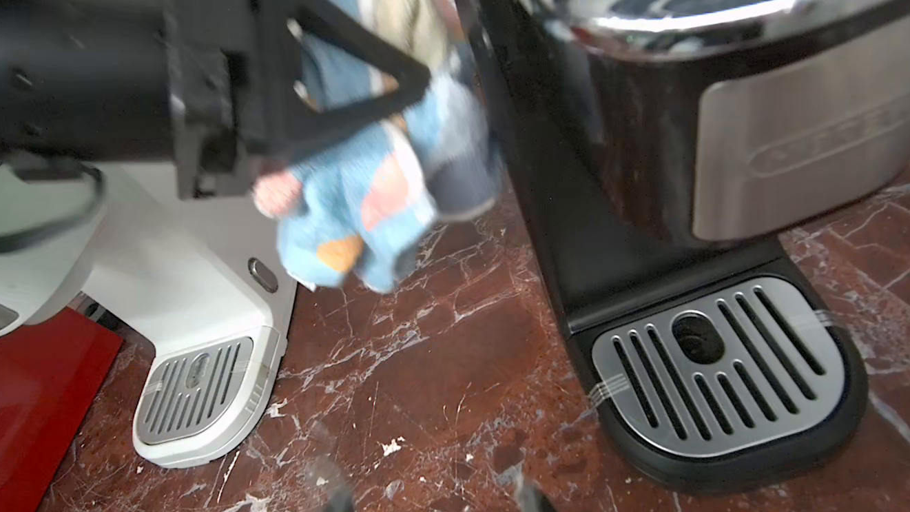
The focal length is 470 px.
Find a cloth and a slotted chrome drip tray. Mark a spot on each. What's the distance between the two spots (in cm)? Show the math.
Cloth: pixel (359, 200), depth ≈ 17.6 cm
Slotted chrome drip tray: pixel (721, 375), depth ≈ 22.3 cm
Offset across the image ≈ 18.2 cm
Depth offset = 22.3 − 17.6 = 4.7 cm
Total distance = √(offset across the image² + depth offset²) = √(18.2² + 4.7²) = 18.8 cm
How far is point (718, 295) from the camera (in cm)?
24.5
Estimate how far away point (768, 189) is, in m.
0.099
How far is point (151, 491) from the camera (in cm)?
34.5
